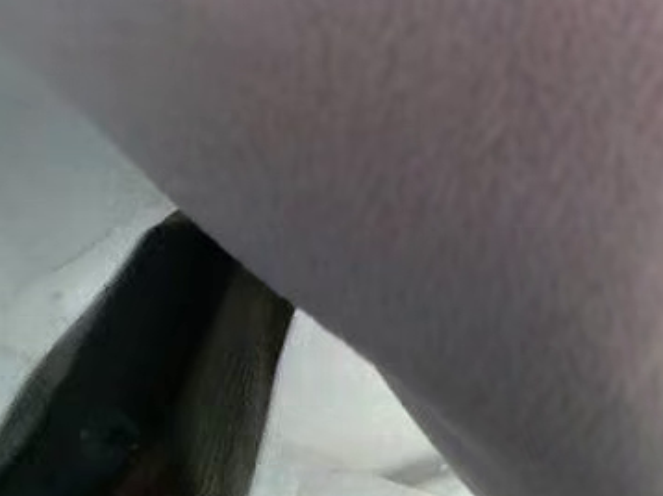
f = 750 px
The distance from the camera to the spot at pixel column 430, row 289 is 6 centimeters.
Depth comparison of the spot at pixel column 65, row 230 and the spot at pixel column 621, row 446: the farther is the spot at pixel column 65, row 230.
Relative to the camera, the spot at pixel column 213, row 215 sits at a depth of 6 centimeters.
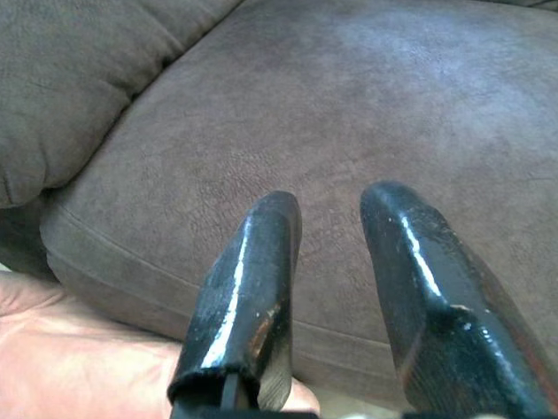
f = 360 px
The distance from the camera to the spot at pixel column 549, row 29 is 41 centimeters.
Depth comparison of the spot at pixel column 55, row 327 and the spot at pixel column 334, row 263: the farther is the spot at pixel column 55, row 327.
Relative to the camera, the spot at pixel column 538, row 22 sits at a depth of 43 centimeters.
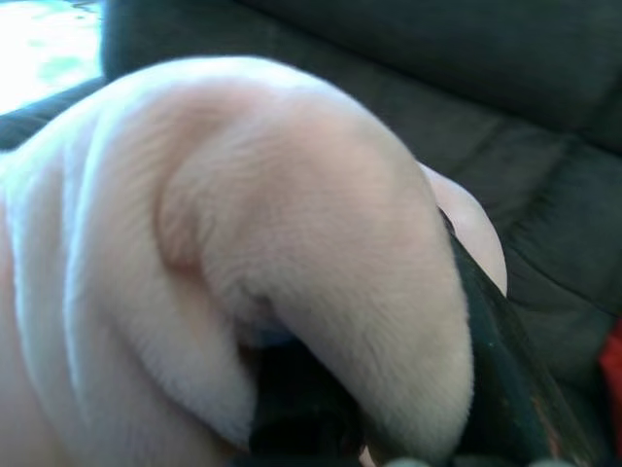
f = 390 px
The distance from the camera to the spot at pixel column 589, row 208 is 51 centimeters.
Relative to the camera, the spot at pixel column 534, row 254 sits at a depth of 55 centimeters.
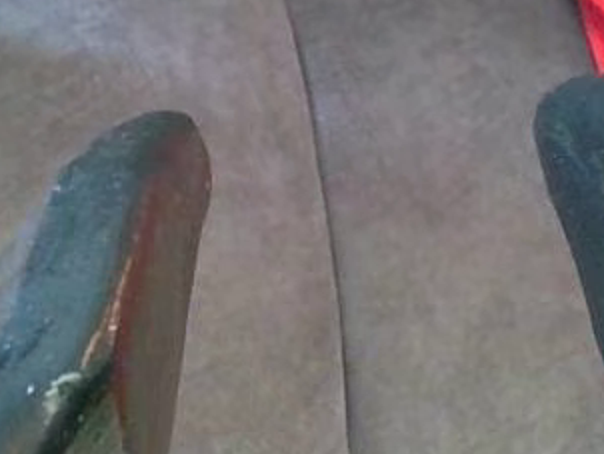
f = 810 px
The distance from the camera to the spot at pixel column 125, row 327 is 6 centimeters.
Relative to the camera, the spot at pixel column 63, row 17 sits at a depth of 43 centimeters.
